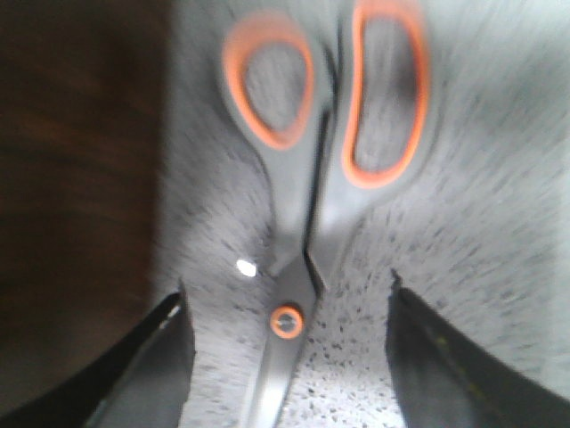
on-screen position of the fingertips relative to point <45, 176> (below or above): below
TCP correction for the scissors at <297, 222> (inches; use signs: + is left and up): [-0.1, 0.4]
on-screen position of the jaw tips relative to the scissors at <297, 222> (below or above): below
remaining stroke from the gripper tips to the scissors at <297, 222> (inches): 1.8
